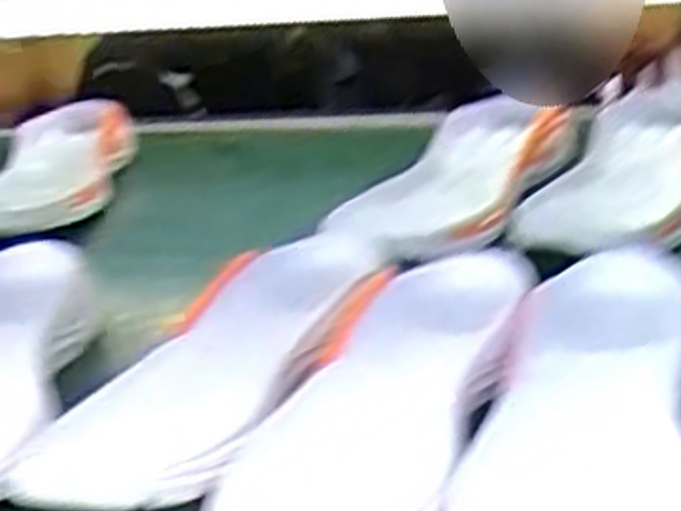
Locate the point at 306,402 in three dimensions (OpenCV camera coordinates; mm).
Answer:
(-15, 68, 536)

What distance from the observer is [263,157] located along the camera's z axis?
97.9 cm

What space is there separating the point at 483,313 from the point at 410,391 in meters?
0.066

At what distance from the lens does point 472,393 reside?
53.2 cm

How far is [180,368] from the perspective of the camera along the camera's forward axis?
1.923ft

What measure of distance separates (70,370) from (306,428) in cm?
19.6

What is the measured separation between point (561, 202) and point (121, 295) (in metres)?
0.290

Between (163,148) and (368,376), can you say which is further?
(163,148)

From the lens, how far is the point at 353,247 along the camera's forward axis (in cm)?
71.9

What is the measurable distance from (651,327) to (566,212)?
0.211m

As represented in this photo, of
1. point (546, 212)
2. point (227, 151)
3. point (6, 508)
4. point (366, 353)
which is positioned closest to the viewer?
point (6, 508)

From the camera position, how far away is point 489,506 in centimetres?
46.3

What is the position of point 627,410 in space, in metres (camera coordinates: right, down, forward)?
(0.124, 0.067, 0.492)

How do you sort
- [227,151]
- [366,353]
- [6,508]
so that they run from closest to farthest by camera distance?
[6,508], [366,353], [227,151]

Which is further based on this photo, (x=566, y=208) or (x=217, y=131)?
(x=217, y=131)

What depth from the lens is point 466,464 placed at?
47.3 cm

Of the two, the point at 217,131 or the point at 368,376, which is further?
the point at 217,131

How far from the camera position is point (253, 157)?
987 millimetres

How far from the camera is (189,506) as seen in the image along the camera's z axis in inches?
19.43

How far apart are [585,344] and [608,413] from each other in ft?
0.144

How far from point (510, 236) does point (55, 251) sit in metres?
0.287

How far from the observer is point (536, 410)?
19.17 inches

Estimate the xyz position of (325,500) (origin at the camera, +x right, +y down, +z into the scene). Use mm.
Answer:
(-7, 107, 509)
